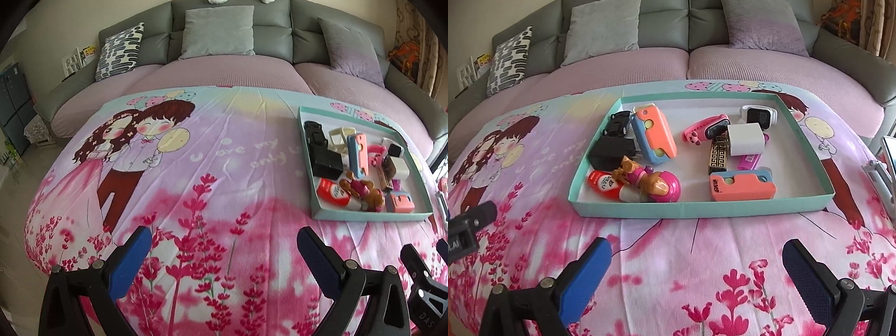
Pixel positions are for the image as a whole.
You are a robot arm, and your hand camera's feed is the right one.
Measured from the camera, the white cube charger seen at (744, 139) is 23.5 centimetres away.
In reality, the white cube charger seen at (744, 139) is 4.4 centimetres wide.
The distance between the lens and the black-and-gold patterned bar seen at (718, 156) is 24.5 centimetres.
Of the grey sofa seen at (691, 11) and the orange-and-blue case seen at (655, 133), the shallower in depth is the orange-and-blue case.
